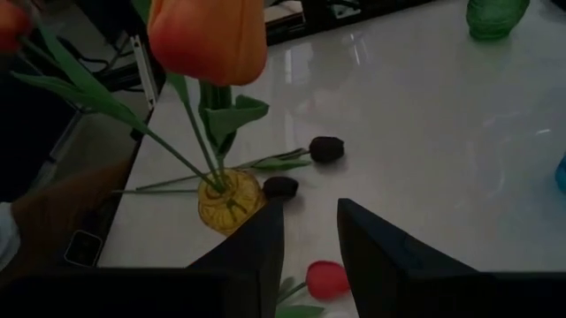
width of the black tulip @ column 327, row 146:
45 millimeters
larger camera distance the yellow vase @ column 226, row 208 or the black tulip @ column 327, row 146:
the black tulip
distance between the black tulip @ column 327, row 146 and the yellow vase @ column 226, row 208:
157 millimeters
